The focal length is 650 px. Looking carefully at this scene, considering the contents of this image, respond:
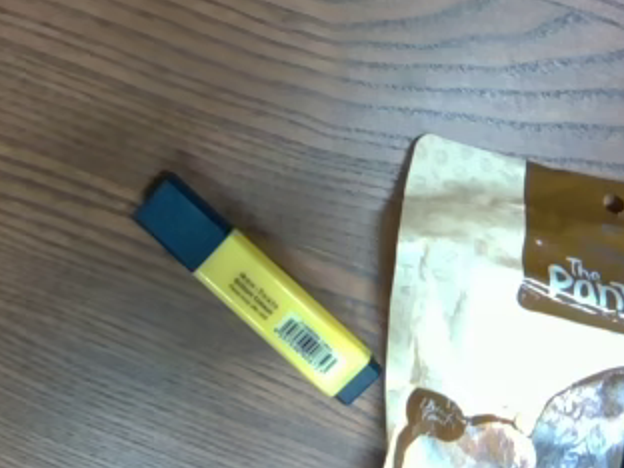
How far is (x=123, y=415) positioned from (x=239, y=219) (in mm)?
100

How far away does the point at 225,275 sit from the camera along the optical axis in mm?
251

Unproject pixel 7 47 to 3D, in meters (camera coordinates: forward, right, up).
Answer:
(0.247, -0.124, 0.076)

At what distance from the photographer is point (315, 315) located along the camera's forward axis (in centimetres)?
25.7

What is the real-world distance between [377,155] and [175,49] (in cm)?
9.1

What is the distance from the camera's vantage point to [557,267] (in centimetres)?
24.2

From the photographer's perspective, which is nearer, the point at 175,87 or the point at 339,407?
the point at 175,87

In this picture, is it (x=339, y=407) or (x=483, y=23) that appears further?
(x=339, y=407)

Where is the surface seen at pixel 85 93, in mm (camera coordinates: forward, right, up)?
(252, -92, 57)

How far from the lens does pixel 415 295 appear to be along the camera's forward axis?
9.85 inches

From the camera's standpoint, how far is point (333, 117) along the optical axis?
260mm

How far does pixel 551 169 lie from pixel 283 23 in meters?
0.119

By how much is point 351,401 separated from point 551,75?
148 millimetres

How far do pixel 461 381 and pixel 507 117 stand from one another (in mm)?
103

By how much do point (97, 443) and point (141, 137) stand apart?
13.5cm

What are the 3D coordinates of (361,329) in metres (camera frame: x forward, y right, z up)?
(0.274, 0.019, -0.039)

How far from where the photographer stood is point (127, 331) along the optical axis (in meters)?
0.270

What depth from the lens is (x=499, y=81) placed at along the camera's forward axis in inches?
10.27

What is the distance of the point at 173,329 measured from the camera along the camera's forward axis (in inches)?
10.66

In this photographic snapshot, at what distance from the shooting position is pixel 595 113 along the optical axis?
26.5 centimetres
